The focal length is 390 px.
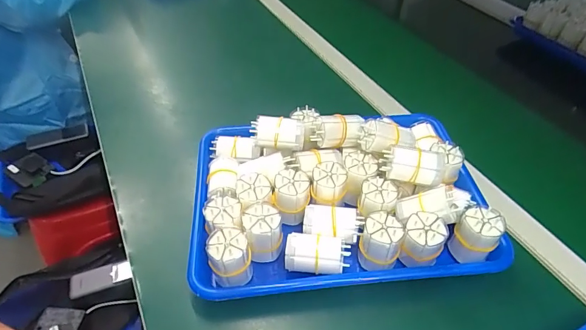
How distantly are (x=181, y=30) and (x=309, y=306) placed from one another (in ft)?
2.796

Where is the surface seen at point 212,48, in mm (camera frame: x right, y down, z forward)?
(-198, -286, 950)

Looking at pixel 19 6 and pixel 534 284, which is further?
pixel 19 6

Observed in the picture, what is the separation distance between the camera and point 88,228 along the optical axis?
2.775 feet

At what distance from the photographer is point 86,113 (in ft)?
3.704

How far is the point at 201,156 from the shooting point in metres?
0.511

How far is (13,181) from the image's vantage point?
83.2 centimetres

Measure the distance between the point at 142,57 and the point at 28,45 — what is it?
0.261 m

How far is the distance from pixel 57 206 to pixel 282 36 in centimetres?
57.2

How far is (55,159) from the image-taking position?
908 mm

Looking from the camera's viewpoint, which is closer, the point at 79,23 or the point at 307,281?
the point at 307,281

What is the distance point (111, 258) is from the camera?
0.766 metres

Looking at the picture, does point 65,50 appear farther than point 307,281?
Yes

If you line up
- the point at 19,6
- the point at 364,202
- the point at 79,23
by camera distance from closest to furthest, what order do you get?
the point at 364,202 < the point at 19,6 < the point at 79,23

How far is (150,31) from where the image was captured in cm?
103.0

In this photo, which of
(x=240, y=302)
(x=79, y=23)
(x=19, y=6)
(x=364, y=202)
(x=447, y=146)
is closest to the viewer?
(x=240, y=302)

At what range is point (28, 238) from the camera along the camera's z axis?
131.1 centimetres

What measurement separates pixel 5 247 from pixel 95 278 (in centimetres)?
81.4

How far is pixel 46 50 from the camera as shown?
3.159ft

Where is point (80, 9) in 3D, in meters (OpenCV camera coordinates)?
(-0.511, -0.375, 0.938)

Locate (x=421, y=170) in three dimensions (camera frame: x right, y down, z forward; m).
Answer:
(0.137, 0.006, 0.413)

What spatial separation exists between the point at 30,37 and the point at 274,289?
918 mm

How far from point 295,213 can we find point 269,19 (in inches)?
23.07
